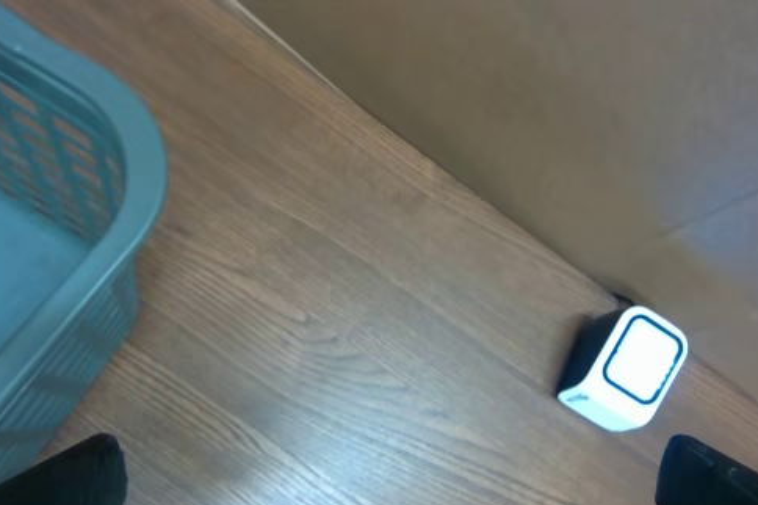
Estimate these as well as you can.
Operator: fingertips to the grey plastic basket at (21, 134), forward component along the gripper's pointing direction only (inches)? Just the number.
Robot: 10.3
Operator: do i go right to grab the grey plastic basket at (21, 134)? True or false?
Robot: false
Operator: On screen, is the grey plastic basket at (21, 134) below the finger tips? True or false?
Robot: false
